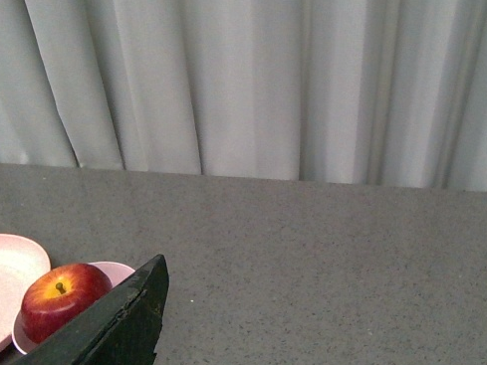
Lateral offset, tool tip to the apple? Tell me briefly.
Roughly 0.211 metres left.
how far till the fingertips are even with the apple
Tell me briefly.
Looks like 0.184 metres.
